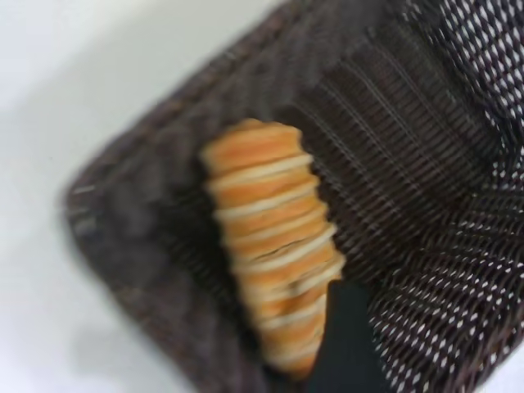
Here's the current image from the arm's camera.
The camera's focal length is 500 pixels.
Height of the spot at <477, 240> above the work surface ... 0.049 meters
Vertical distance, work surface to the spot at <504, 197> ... 0.038 meters
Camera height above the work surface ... 0.333 meters
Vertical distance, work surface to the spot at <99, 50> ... 0.000 meters
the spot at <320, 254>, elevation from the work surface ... 0.067 meters
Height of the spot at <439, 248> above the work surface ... 0.030 meters
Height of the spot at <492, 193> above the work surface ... 0.026 meters
